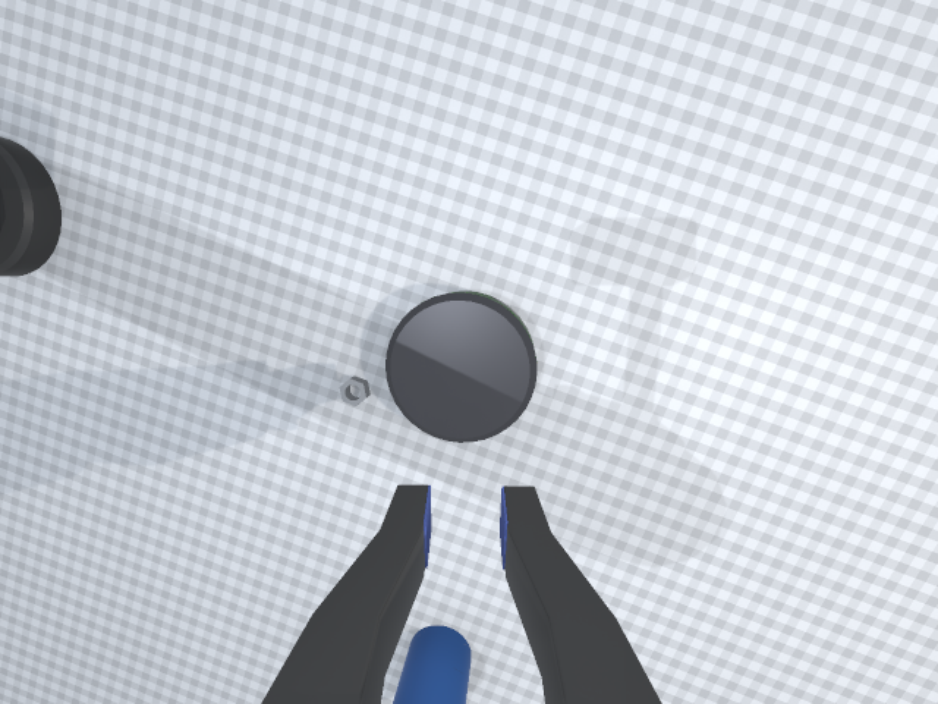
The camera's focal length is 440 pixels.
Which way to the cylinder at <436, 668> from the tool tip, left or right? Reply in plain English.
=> left
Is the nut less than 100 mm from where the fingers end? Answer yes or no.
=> no
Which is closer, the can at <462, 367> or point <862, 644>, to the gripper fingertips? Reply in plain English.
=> Go with the can at <462, 367>.
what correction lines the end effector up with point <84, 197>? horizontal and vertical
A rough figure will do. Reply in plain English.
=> That's 249 mm left and 84 mm up.
